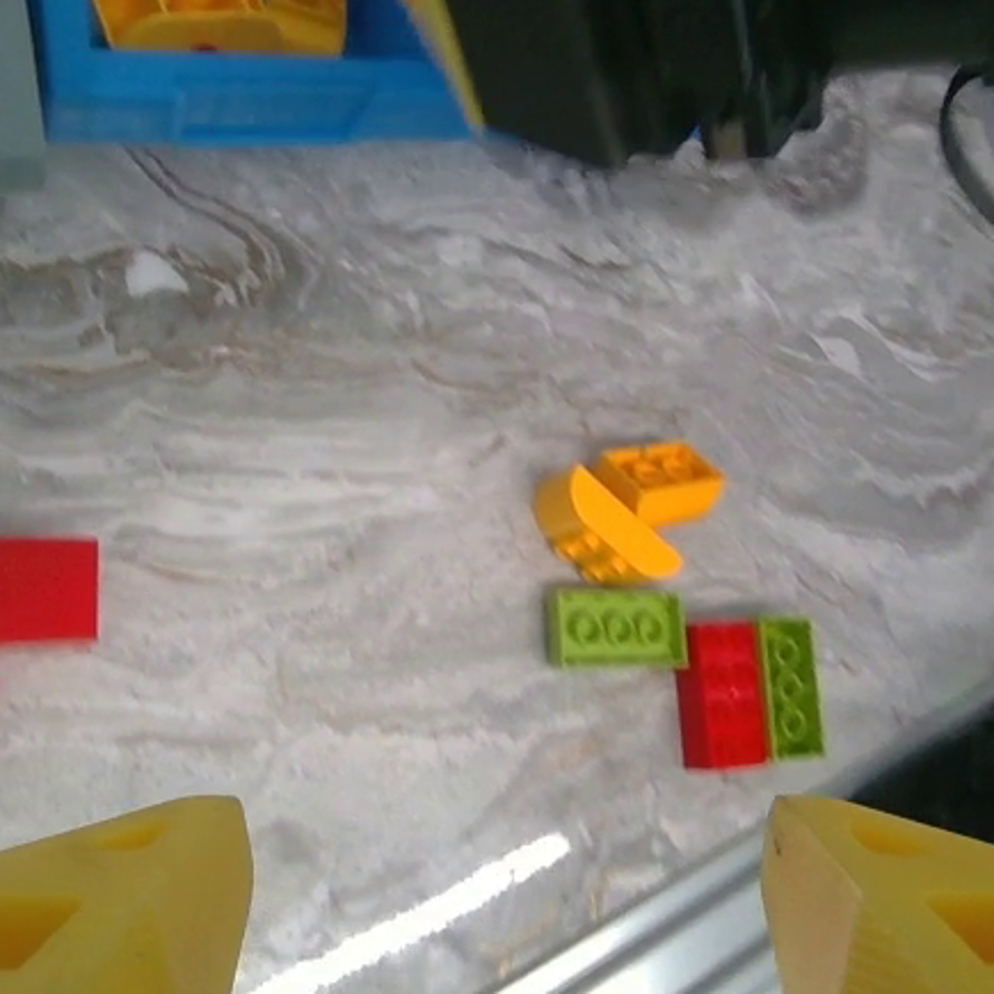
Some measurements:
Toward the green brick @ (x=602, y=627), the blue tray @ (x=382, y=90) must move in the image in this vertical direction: down.
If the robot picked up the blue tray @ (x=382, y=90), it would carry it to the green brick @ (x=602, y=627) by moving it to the right in the frame.
